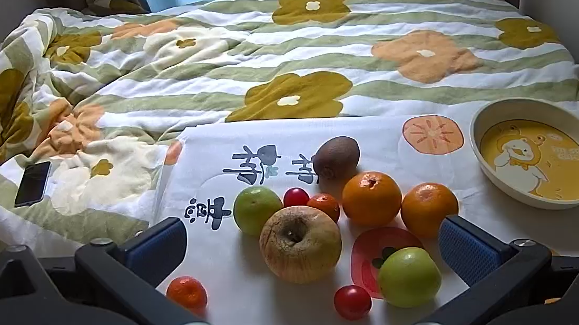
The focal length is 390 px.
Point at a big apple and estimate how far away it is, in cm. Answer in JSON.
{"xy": [301, 243], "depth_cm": 32.6}
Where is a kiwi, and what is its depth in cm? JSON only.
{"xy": [336, 157], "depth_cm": 43.9}
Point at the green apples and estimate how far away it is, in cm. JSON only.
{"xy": [409, 277], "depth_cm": 30.2}
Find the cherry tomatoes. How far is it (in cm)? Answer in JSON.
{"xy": [352, 302], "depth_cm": 31.1}
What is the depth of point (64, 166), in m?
0.783
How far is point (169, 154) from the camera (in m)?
0.496
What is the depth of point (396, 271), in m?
0.308
